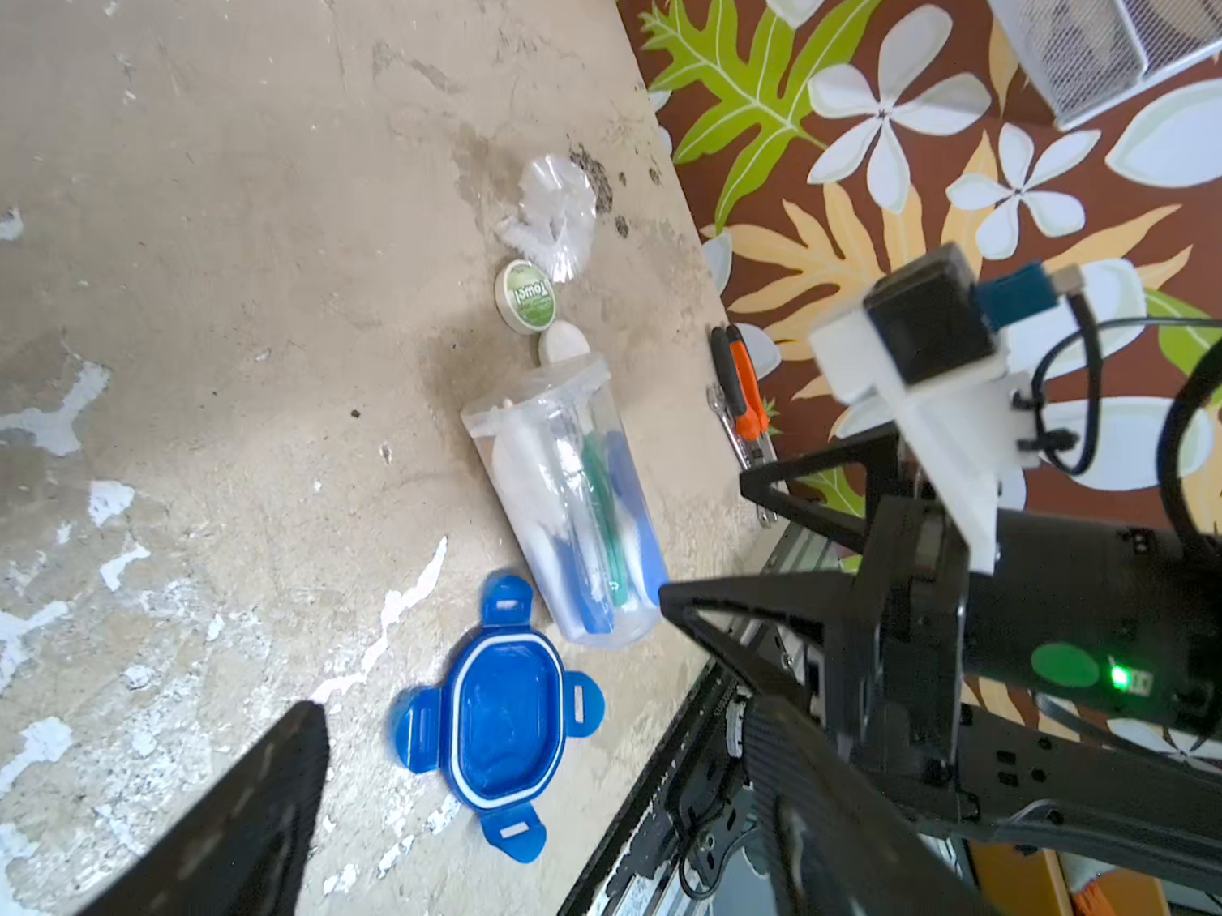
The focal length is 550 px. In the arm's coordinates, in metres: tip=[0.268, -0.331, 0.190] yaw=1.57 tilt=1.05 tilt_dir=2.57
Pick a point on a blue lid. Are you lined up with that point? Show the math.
Blue lid: at (489, 728)
Going straight down, the gripper lands at: (241, 680)
Offset right in the image ≈ 0.123 m
Offset up in the image ≈ -0.026 m
Image right, in the arm's axes = (cos(yaw), sin(yaw)) = (cos(1.57), sin(1.57)) = (0.001, 1.000)
Image up, in the arm's axes = (-sin(yaw), cos(yaw)) = (-1.000, 0.001)
Move = offset right * image right + offset up * image up = 0.123 * (0.001, 1.000) + (-0.026) * (-1.000, 0.001) = (0.026, 0.123) m
Goal = tip + move = (0.268, -0.331) + (0.026, 0.123) = (0.294, -0.208) m
Distance to move = sqrt(0.026^2 + 0.123^2) = 0.126 m
Lined up (within 0.02 m)? 0.126 >= 0.02, so no
